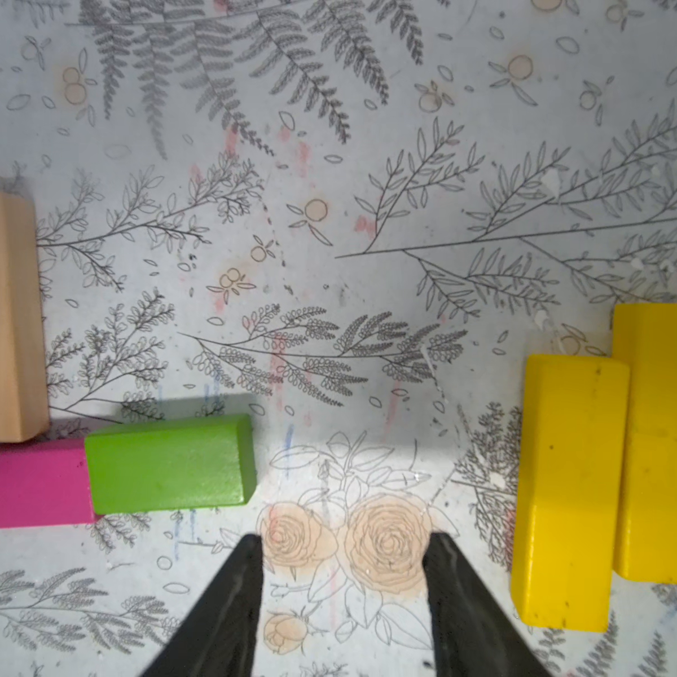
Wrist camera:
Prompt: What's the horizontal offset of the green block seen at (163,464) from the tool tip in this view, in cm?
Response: 6.9 cm to the left

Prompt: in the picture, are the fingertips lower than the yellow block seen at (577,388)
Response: yes

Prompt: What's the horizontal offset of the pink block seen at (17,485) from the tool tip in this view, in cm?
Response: 12.9 cm to the left

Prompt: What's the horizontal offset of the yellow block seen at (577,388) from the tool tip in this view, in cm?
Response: 7.9 cm to the right

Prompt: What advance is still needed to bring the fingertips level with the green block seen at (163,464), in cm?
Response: 4.6 cm

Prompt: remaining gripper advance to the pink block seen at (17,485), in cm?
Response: 4.5 cm

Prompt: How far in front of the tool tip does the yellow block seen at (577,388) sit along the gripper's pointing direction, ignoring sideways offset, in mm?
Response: 47 mm

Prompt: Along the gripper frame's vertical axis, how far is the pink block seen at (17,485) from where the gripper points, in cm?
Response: 2.6 cm down

